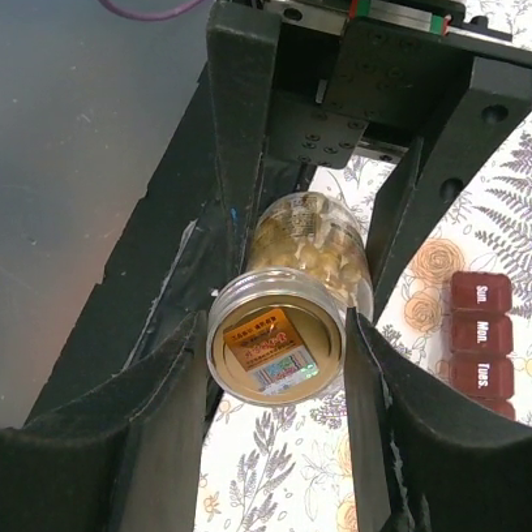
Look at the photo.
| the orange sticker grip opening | 0.018m |
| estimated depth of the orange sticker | 0.140m |
